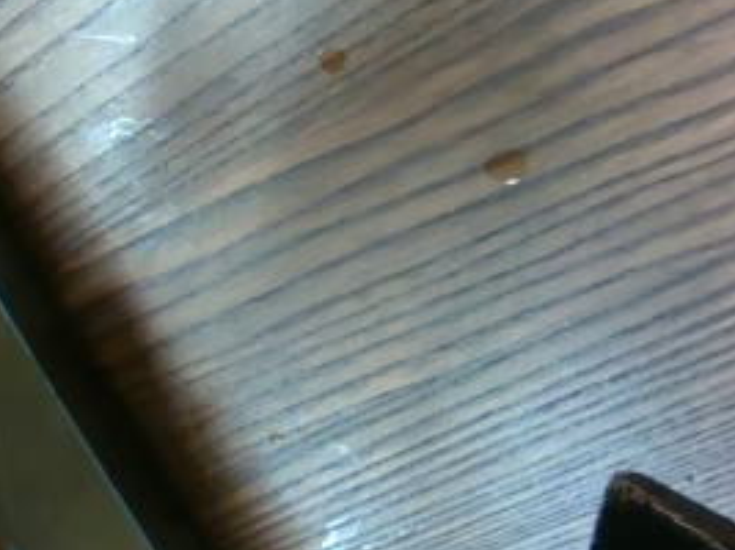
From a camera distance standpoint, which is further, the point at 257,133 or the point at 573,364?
the point at 573,364

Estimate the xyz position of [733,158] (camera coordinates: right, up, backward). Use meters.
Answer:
(0.082, 0.028, -0.228)

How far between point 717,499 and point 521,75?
124 mm

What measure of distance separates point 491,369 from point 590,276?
0.112 feet

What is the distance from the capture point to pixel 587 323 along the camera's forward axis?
242 millimetres

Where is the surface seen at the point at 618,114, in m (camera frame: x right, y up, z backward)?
(0.056, 0.038, -0.223)

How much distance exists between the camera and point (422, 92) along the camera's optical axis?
0.715 feet

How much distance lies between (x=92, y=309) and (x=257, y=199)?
0.180ft

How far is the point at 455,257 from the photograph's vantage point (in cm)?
23.4

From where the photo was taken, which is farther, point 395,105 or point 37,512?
point 37,512

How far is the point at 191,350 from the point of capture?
24.0 cm

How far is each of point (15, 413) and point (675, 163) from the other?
0.594 feet

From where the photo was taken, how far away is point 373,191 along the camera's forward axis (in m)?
0.226

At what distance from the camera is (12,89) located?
211 mm

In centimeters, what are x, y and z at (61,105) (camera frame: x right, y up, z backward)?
(-7.6, 4.2, -21.4)

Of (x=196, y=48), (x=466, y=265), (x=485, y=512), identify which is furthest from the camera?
(x=485, y=512)

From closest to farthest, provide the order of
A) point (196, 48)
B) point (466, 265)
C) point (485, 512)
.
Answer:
point (196, 48), point (466, 265), point (485, 512)

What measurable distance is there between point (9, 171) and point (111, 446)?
3.02 inches

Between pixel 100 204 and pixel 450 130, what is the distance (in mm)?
89

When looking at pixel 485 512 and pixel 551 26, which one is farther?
pixel 485 512

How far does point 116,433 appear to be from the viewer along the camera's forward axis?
0.237 metres

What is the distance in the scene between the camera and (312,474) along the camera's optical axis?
255 millimetres

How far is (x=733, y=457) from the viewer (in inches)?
10.13
